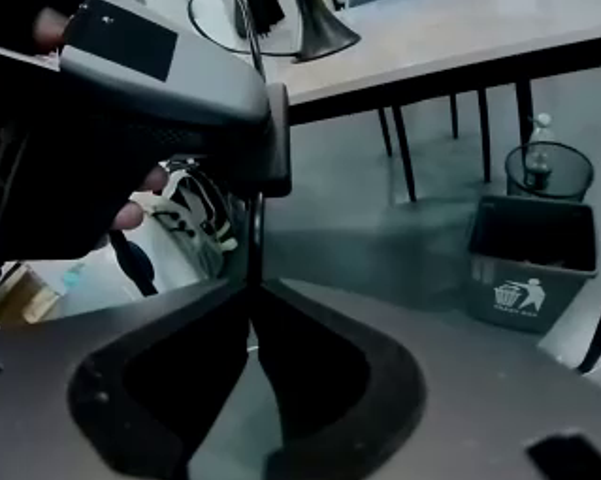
the spot at (360, 76) or the spot at (191, 192) farther away:
the spot at (191, 192)
the spot at (193, 140) z-depth:
108 millimetres
depth to the spot at (445, 215):
994 millimetres
closer one (the spot at (353, 46), the spot at (364, 202)):
the spot at (353, 46)
range to the spot at (402, 206):
1094 millimetres
